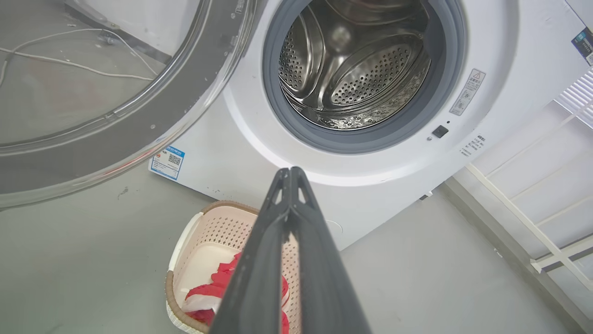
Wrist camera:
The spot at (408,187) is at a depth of 530 mm.
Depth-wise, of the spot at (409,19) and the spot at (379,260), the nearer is the spot at (409,19).
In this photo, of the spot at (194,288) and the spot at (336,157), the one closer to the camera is the spot at (194,288).
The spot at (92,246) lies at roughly 446 mm from the camera.
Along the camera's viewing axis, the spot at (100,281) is 415 mm out.
